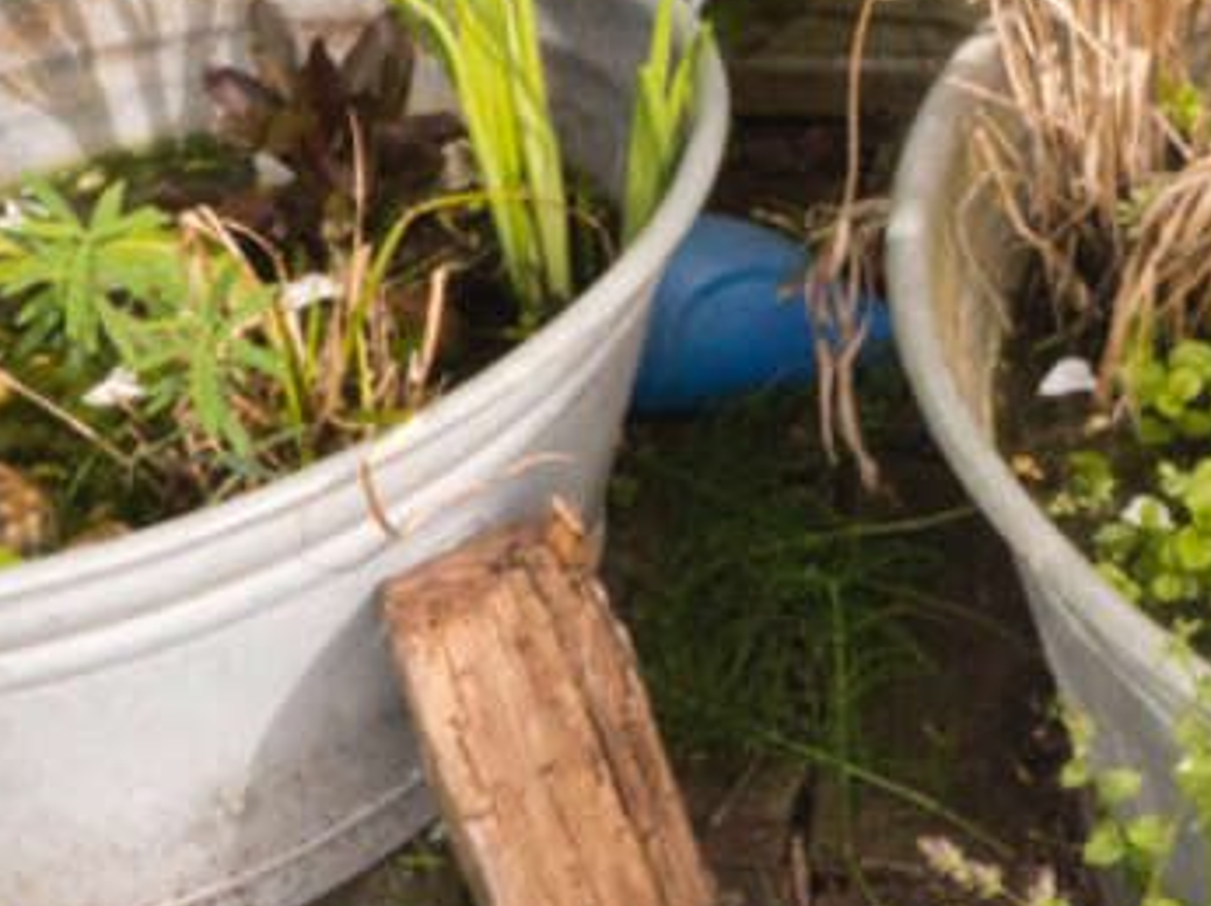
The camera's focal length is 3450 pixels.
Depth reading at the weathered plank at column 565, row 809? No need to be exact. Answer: 1.7m
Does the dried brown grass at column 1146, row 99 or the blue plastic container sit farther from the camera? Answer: the blue plastic container
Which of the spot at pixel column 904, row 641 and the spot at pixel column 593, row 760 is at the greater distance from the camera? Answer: the spot at pixel column 904, row 641
